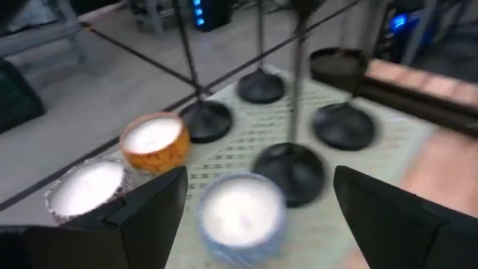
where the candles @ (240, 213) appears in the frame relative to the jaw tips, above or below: below
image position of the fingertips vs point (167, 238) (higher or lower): higher
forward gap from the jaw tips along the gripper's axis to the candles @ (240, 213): 4.7 cm
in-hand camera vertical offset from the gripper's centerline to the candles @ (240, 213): down: 5.5 cm
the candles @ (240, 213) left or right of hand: left
